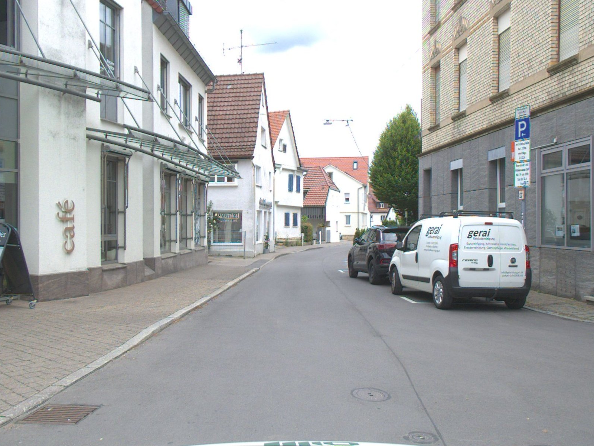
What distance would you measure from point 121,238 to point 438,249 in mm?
7462

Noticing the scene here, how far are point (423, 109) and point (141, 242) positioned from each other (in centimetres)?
1266

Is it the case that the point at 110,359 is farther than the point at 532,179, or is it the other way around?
the point at 532,179

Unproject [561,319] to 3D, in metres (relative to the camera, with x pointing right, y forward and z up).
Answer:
(4.46, 10.26, -1.54)

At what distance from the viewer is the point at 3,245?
9786 mm

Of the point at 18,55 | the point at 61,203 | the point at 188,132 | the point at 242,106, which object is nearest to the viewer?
the point at 18,55

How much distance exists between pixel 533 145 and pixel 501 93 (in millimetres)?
4154

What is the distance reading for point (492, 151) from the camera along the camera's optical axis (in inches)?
653

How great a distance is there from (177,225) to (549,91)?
37.3ft

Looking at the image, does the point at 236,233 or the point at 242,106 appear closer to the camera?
the point at 242,106

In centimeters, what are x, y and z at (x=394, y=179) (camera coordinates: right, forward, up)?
(731, 4503, 311)

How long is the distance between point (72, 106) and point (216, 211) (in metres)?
19.3

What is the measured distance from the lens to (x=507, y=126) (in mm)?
15724

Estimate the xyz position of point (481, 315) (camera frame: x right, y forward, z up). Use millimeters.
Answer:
(3256, 10681, -1551)

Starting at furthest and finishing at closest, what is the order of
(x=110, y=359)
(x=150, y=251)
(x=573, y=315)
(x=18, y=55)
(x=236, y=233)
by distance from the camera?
(x=236, y=233) → (x=150, y=251) → (x=573, y=315) → (x=18, y=55) → (x=110, y=359)

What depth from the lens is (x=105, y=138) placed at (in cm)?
1339

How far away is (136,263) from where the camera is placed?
48.9 feet

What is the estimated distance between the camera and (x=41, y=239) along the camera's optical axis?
36.5 feet

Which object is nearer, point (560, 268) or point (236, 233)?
point (560, 268)

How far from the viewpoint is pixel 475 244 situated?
1111cm

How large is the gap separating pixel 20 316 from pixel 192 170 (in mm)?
12068

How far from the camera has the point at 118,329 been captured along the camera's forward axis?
8473 mm

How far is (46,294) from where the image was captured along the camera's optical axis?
11.1 metres
